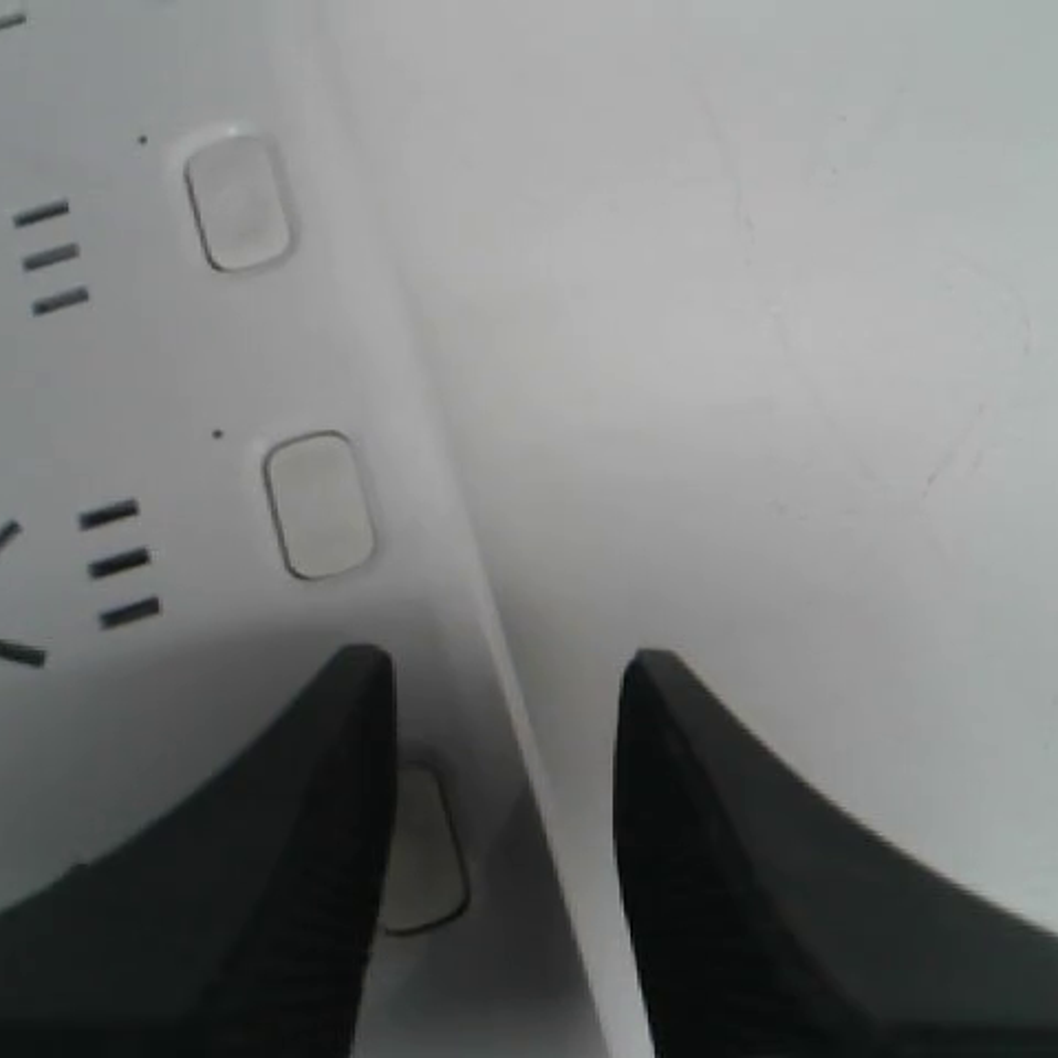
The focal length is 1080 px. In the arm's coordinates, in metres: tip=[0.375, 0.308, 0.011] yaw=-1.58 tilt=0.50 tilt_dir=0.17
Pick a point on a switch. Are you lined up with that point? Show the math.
Switch: pixel (428, 849)
Where the gripper would land: (507, 783)
Gap right in the image ≈ -0.008 m
Gap up in the image ≈ -0.007 m
Image right, in the arm's axes = (cos(yaw), sin(yaw)) = (cos(-1.58), sin(-1.58)) = (-0.009, -1.000)
Image up, in the arm's axes = (-sin(yaw), cos(yaw)) = (1.000, -0.009)
Move = gap right × image right + gap up × image up = -0.008 × (-0.009, -1.000) + (-0.007) × (1.000, -0.009) = (-0.007, 0.008) m
Target = tip + move = (0.375, 0.308) + (-0.007, 0.008) = (0.368, 0.316) m
Distance to move = √((-0.007)² + 0.008²) = 0.011 m
Lined up (within 0.02 m)? 0.011 < 0.02, so yes
